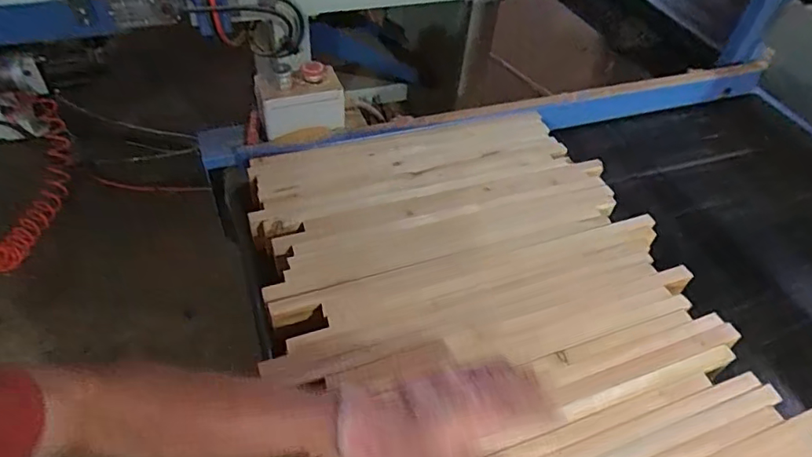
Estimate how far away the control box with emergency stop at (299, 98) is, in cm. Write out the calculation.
Edges: (257, 107), (344, 91)
Physical size ≈ 13.8 cm
Size in pixels = √((344 − 257)² + (107 − 91)²) = 88 px
Focal length ≈ 530 px
Distance from the camera = focal length × physical size / size in pixels = 530 × 13.8 / 88 = 83.1 cm
